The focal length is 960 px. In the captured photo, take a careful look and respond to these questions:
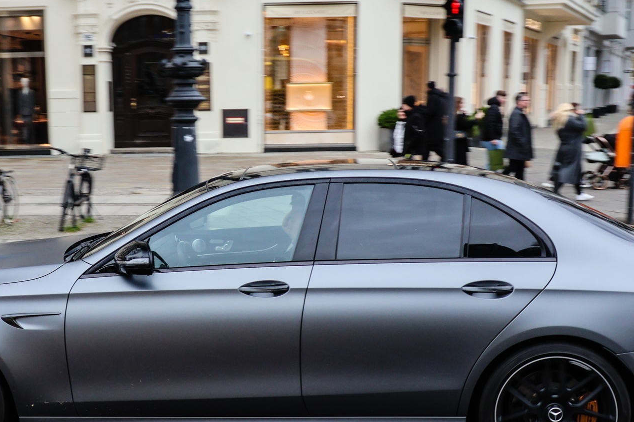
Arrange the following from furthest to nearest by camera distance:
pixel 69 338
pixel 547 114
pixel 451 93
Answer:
pixel 547 114 > pixel 451 93 > pixel 69 338

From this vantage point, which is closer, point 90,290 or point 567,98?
point 90,290

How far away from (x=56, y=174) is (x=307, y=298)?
59.9ft

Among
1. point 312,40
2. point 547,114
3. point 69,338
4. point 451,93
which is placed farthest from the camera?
point 547,114

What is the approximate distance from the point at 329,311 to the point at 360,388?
0.39 meters

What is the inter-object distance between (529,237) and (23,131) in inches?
921

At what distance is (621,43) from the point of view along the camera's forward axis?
72.2 m

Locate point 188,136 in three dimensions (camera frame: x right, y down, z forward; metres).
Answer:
(-1.60, -0.93, 11.89)

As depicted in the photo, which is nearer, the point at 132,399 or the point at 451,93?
the point at 132,399

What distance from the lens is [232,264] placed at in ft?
15.0

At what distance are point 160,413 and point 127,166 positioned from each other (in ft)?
61.6

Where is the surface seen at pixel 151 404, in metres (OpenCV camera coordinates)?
(-0.79, 0.93, 4.52)

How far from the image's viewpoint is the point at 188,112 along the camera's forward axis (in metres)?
12.0

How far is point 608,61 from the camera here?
6940 centimetres

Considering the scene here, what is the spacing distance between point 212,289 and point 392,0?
21.6 m

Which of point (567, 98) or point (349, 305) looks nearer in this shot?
point (349, 305)

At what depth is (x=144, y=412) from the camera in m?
4.53

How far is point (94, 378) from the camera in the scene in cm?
449

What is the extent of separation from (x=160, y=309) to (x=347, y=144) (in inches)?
839

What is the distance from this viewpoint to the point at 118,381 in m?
4.50

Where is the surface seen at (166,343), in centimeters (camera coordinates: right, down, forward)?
(-71, 63, 445)

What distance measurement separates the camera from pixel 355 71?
25.3 meters

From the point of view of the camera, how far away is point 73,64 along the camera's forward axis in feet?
83.2
